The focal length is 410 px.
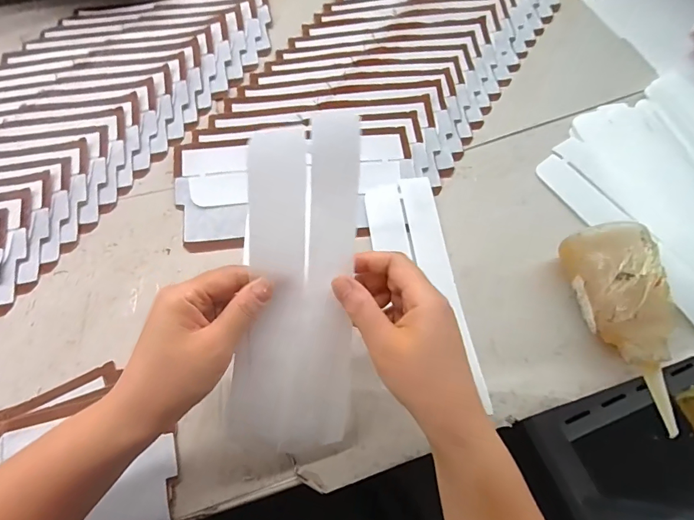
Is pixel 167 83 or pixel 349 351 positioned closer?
pixel 349 351

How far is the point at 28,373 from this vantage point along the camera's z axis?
0.317m

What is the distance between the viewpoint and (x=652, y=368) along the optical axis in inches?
13.73

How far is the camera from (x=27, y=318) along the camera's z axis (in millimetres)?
337

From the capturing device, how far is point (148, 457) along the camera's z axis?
11.67 inches

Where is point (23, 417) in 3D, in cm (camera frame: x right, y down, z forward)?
(-25.6, 12.5, 30.1)

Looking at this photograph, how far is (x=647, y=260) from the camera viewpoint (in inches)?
13.81

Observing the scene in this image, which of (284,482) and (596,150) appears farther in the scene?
(596,150)

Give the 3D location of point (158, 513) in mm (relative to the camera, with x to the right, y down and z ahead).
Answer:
(-136, 182, 284)

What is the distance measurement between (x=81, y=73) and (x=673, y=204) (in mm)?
647

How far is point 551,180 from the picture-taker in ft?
1.510

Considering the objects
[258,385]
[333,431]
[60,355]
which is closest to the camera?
[258,385]

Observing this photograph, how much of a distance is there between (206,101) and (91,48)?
0.525ft

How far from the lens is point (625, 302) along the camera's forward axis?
13.68 inches

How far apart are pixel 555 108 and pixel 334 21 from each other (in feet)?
0.934

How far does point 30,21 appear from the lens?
473 mm

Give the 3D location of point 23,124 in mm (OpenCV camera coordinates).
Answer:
(-349, -146, 411)

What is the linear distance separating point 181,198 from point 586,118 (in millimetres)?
453

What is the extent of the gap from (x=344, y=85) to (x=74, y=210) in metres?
0.318

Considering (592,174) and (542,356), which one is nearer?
(542,356)

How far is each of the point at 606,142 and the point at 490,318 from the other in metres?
0.253

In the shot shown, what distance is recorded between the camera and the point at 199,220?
1.298 feet

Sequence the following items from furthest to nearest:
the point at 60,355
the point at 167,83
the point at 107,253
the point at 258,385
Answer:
the point at 167,83 → the point at 107,253 → the point at 60,355 → the point at 258,385
